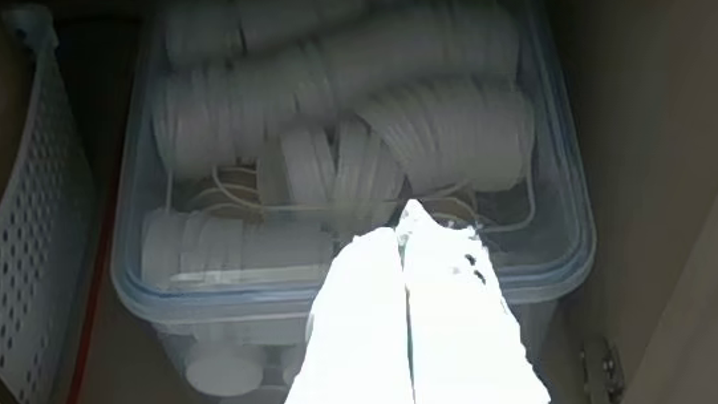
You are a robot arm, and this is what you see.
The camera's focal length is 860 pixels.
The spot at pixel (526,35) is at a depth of 672mm.
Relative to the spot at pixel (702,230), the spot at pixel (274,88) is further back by 220mm.
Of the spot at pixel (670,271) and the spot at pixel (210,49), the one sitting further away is the spot at pixel (210,49).
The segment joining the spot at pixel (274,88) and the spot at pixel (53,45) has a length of 231mm.
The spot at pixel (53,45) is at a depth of 750mm.
